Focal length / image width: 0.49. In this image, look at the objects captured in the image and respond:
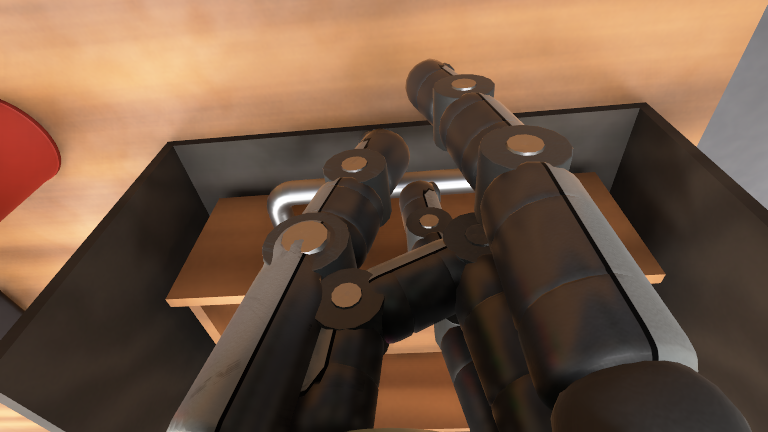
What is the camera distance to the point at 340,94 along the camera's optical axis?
0.707 feet

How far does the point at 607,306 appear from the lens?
1.81 inches

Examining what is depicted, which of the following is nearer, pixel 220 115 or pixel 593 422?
pixel 593 422

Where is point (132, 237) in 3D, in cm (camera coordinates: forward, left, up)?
(19.4, 12.6, -1.1)

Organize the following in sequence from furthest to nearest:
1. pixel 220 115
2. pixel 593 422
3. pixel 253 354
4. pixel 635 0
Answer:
1. pixel 220 115
2. pixel 635 0
3. pixel 253 354
4. pixel 593 422

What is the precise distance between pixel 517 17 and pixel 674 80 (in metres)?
0.096

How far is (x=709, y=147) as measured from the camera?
1.076 meters

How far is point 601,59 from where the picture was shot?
201mm

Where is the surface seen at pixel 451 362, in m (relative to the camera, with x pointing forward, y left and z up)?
(0.097, -0.017, -0.037)

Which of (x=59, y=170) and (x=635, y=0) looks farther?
(x=59, y=170)

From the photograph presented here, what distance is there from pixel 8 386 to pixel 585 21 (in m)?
0.279

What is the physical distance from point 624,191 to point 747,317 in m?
0.098

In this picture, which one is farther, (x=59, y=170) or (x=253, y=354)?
(x=59, y=170)

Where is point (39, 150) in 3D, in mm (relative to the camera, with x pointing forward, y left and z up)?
(228, 203, 39)

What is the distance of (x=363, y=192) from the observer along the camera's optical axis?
109 millimetres

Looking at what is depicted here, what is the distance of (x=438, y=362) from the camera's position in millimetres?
338

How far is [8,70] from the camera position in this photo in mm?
209

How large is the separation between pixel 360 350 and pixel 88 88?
0.234 meters

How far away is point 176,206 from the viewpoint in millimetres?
231

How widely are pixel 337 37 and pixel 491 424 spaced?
182mm

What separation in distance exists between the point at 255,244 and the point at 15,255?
0.801ft

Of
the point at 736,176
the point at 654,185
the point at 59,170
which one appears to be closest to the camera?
the point at 654,185

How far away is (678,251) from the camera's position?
0.188m
